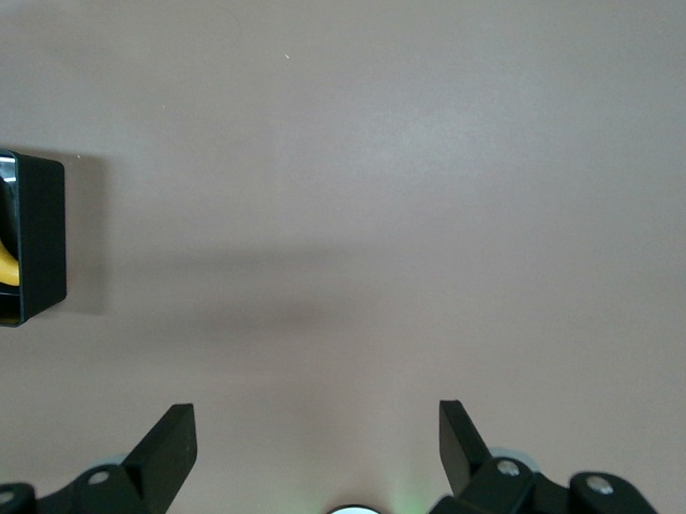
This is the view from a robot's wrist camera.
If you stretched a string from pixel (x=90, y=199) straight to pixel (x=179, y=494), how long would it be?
527 mm
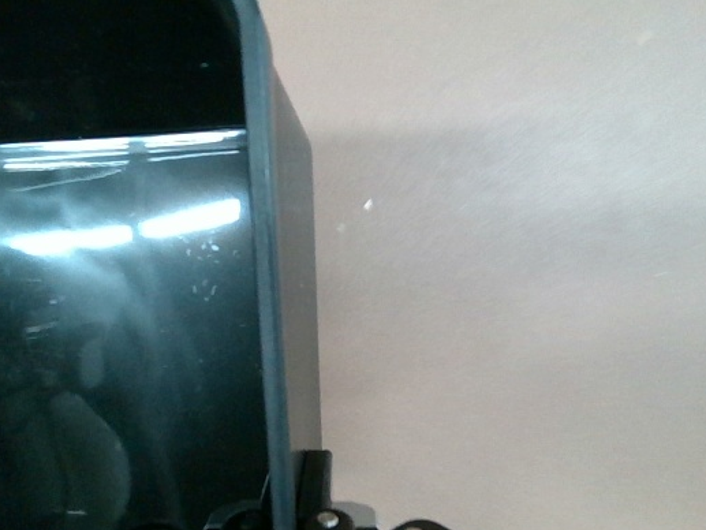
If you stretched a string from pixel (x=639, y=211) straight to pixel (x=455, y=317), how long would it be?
104 mm
